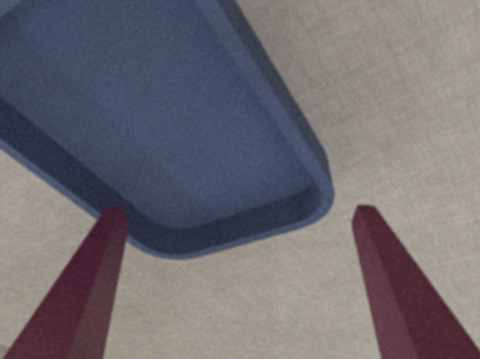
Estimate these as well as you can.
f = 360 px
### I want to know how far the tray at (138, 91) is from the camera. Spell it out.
Five inches.

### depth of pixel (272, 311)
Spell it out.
Ten inches.

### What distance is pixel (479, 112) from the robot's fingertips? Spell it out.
Four inches.

